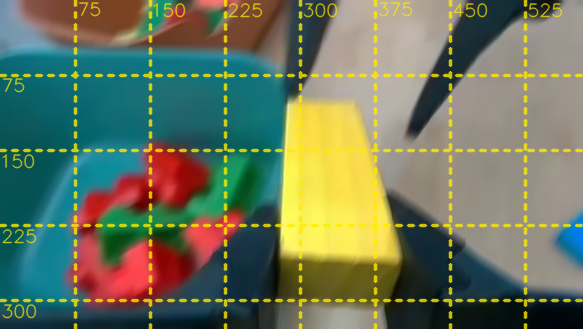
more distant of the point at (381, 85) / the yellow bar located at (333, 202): point at (381, 85)
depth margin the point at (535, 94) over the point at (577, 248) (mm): 69
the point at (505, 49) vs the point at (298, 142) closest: point at (298, 142)
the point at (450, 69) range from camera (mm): 125
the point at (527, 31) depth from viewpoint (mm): 362
